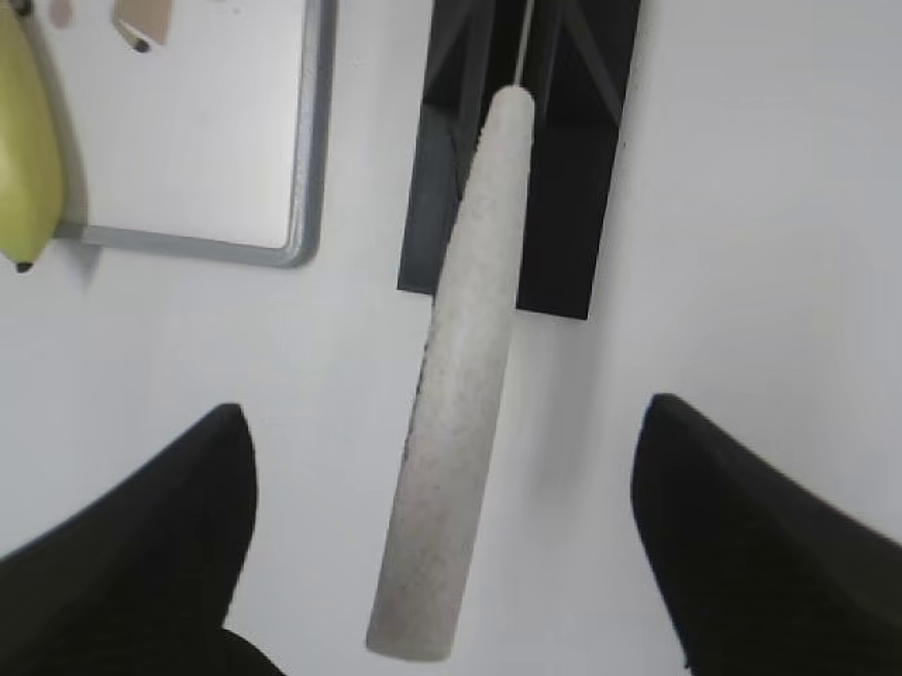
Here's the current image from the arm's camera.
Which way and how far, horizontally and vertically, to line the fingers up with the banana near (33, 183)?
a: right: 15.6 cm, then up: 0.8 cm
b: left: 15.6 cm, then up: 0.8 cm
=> b
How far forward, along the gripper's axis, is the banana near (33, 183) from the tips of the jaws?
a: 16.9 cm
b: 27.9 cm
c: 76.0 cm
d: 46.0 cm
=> a
